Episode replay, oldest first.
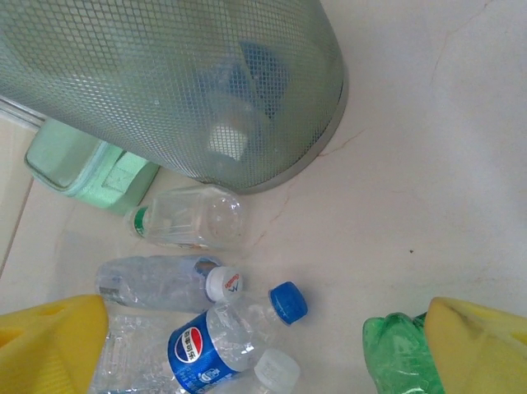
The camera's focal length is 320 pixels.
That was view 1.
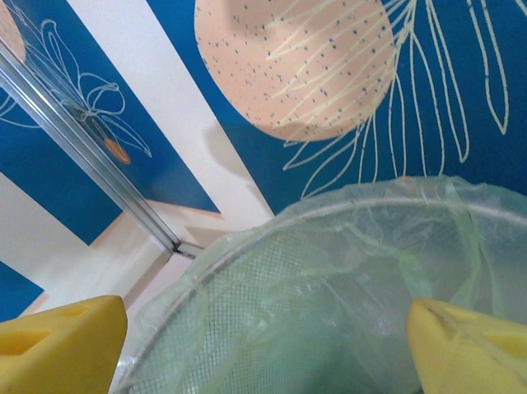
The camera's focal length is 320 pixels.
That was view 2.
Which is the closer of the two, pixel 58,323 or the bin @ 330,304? pixel 58,323
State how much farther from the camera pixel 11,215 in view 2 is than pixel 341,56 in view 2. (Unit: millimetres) around 331 mm
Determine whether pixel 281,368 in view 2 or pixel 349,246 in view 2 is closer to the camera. pixel 349,246 in view 2
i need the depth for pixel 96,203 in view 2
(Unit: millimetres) around 659 mm
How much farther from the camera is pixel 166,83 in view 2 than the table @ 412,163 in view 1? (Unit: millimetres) 93 mm
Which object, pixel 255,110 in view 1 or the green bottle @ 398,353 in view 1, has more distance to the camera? pixel 255,110 in view 1
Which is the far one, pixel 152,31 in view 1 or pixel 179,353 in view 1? pixel 179,353 in view 1
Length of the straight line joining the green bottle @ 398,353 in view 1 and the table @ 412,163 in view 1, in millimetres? around 150 mm
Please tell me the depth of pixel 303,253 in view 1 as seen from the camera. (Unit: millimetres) around 290 mm
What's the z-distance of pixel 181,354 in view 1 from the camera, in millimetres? around 252 mm
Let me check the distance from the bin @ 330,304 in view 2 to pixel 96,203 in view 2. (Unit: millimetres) around 571 mm
